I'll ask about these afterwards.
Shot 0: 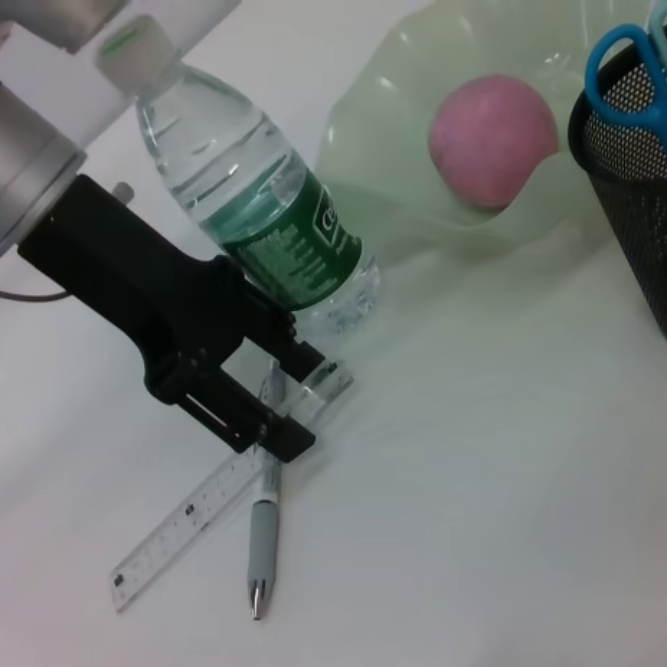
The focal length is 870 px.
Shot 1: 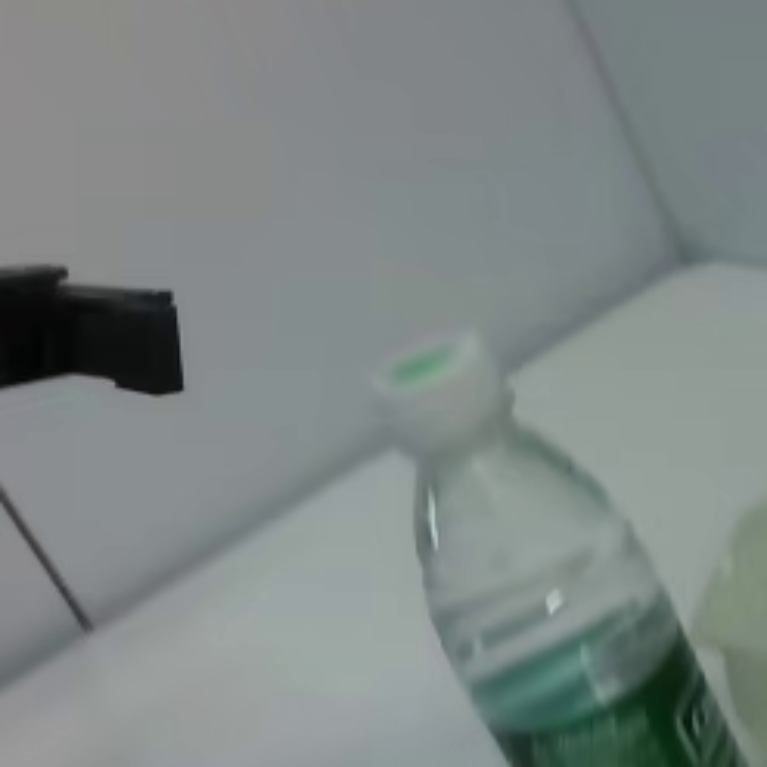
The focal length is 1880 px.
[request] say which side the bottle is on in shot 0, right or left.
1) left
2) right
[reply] 1) left
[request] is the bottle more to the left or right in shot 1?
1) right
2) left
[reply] 1) right
